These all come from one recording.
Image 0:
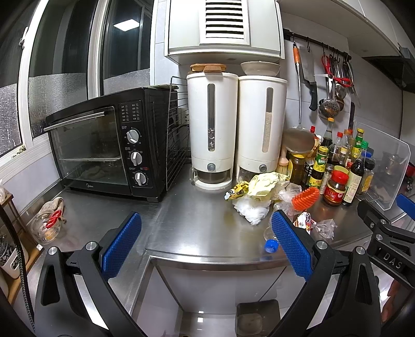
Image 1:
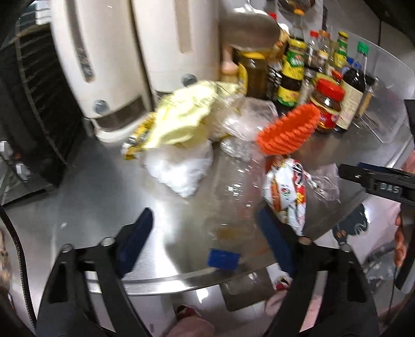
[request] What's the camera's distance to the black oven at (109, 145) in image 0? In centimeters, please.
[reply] approx. 42.1 cm
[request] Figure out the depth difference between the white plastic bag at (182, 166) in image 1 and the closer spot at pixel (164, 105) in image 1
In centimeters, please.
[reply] approx. 2.7 cm
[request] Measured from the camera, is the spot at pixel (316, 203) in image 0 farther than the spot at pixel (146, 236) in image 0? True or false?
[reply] true
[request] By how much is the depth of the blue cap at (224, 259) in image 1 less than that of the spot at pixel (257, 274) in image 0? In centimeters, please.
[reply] 23.8 cm
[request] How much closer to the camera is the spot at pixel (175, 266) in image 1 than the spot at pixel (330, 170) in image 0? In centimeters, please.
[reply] 30.5 cm
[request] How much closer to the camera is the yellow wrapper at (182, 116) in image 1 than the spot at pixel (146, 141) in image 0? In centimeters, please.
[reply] 24.9 cm
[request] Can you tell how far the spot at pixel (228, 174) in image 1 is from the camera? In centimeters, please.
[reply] approx. 24.2 cm
